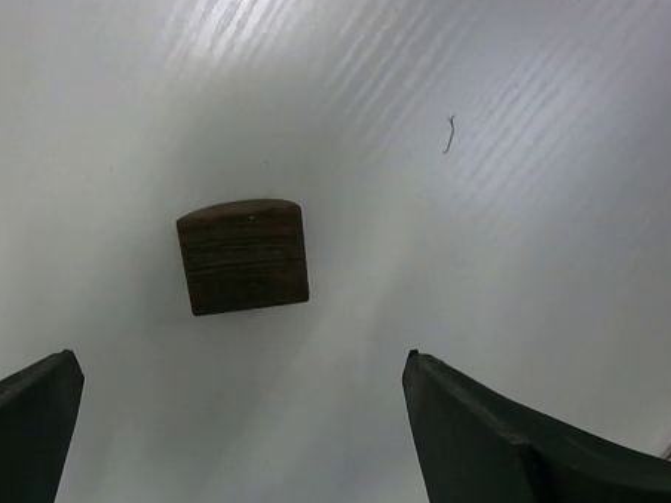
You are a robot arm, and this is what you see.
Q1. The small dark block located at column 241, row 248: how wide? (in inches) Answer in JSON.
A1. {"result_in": 1.4}

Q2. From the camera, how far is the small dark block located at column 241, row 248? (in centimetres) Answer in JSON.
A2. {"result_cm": 16.7}

